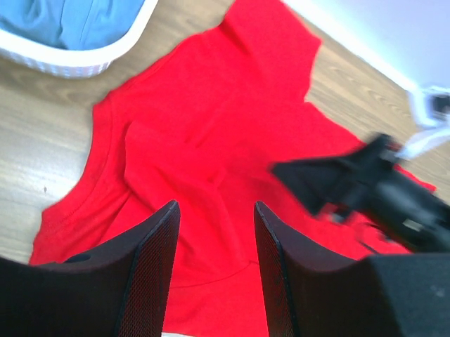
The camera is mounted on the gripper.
Q1. What's the approach distance from the fingertips to the white basket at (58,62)?
[A] 26.5 centimetres [B] 13.3 centimetres [C] 52.6 centimetres
A1. B

Q2. Left or right: where is the red cloth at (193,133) relative to the jaws?
[A] right [B] left
A2. B

Q3. How far forward along the gripper's pointing direction does the red cloth sit relative to the gripper's fingertips?
[A] 18.7 centimetres [B] 8.8 centimetres
A3. A

Q4. Based on this wrist cam shot, is the white basket left of where the TCP is now?
[A] No [B] Yes
A4. B

